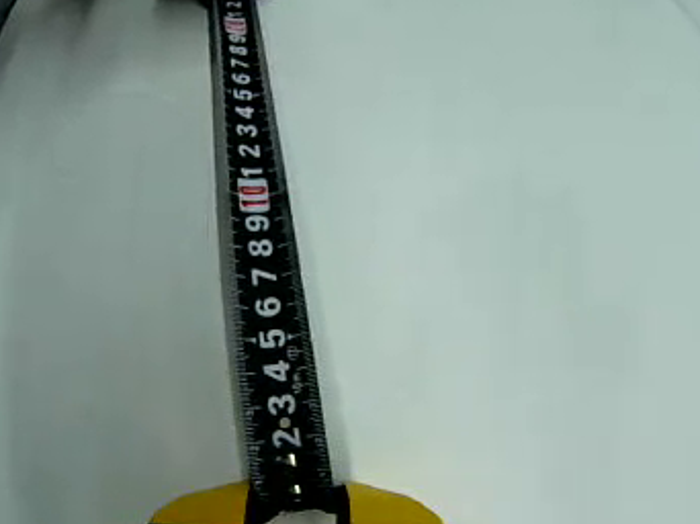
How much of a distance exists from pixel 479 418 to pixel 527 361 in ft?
0.089

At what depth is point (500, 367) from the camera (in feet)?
0.470

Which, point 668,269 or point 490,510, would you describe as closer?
point 490,510

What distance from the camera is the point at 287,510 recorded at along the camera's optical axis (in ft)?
0.331

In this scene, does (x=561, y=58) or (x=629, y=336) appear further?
(x=561, y=58)

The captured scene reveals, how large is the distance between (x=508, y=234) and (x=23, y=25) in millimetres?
315

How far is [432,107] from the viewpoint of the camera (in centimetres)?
18.0

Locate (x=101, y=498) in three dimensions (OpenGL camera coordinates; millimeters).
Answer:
(-83, -82, -115)

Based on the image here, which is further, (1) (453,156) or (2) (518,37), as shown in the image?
(2) (518,37)

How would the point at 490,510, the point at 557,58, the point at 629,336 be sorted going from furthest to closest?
the point at 557,58 > the point at 629,336 > the point at 490,510

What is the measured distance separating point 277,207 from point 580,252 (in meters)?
0.122

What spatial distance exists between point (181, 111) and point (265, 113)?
0.047 metres

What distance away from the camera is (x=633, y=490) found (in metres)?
0.130

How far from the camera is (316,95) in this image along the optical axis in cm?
17.7

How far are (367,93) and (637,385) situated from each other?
0.554 feet

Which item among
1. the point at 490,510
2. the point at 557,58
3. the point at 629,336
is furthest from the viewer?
the point at 557,58

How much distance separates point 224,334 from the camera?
0.458 feet

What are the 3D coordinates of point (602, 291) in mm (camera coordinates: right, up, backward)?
(105, -11, -157)

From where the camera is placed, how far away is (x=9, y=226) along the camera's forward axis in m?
0.146

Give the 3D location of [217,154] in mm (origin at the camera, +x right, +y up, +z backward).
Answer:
(-50, 41, -156)

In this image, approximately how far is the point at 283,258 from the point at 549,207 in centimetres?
11.3

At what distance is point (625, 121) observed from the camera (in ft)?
0.630

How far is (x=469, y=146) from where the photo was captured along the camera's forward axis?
174 millimetres
